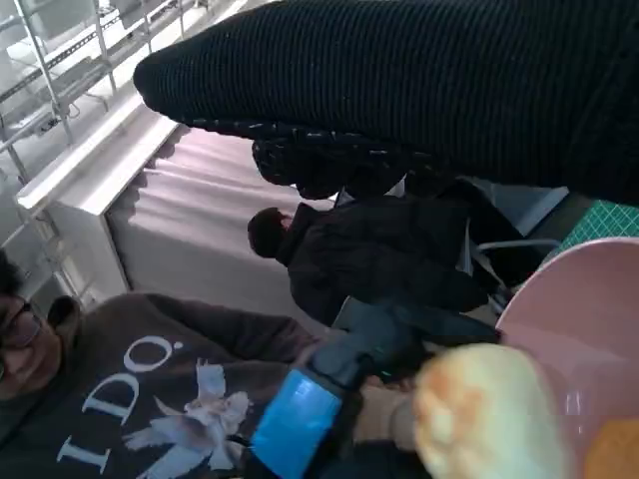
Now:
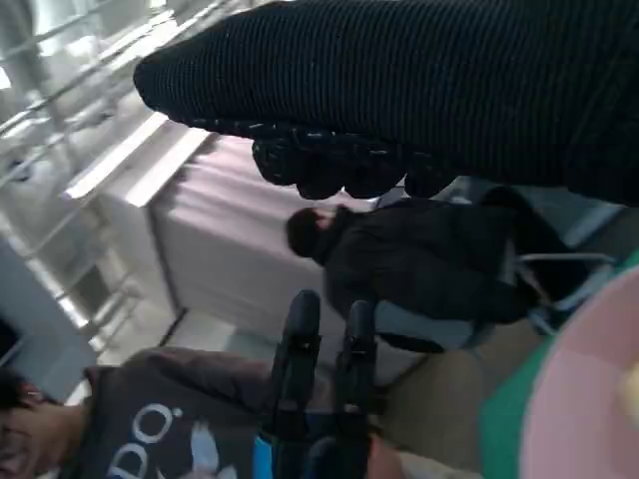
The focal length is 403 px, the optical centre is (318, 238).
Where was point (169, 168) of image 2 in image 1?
[126, 173]
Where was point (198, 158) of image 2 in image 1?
[156, 162]
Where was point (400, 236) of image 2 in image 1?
[362, 231]
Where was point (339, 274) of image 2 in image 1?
[305, 273]
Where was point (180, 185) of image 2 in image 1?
[138, 190]
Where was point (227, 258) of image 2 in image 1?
[192, 264]
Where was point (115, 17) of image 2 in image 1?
[58, 17]
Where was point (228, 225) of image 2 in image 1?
[191, 229]
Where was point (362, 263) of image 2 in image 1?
[327, 261]
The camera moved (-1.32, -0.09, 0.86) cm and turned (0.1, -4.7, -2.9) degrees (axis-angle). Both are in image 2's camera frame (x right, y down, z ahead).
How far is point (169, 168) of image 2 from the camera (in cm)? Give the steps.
In image 1: (126, 173)
Lens distortion: small
Corrected for the turn = (126, 173) rotated by (-0.1, 4.7, 2.9) degrees = (168, 167)
Shift in x = 168 − 169 = -1 px, too small to triangulate
Estimated depth ≈ 330.6 cm
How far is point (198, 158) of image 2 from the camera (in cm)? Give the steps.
In image 1: (156, 162)
Lens distortion: small
Corrected for the turn = (156, 162) rotated by (-0.1, 4.7, 2.9) degrees = (197, 158)
Shift in x = 197 − 198 = -1 px, too small to triangulate
Estimated depth ≈ 354.8 cm
